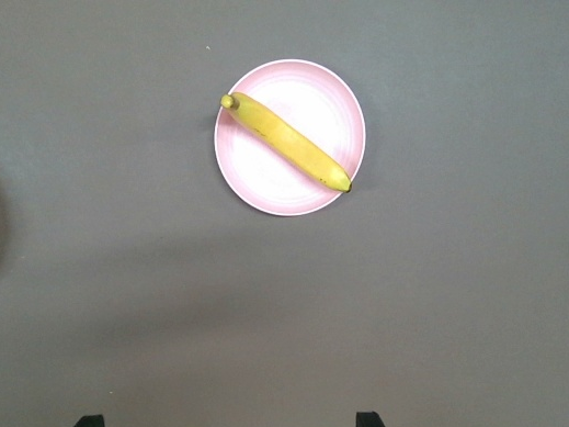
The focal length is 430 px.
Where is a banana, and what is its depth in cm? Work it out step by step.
Location: (248, 110)
Endpoints: (225, 94), (350, 188)
Size in pixels = sqrt((350 - 225)**2 + (188 - 94)**2) = 156 px
Actual size ~ 19.3 cm
Depth = focal length * actual size / size in pixels = 430 * 19.3 / 156 = 53.2 cm
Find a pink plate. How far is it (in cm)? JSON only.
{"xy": [302, 90], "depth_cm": 55.3}
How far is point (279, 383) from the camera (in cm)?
66.3
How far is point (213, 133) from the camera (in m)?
0.57
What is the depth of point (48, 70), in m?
0.56
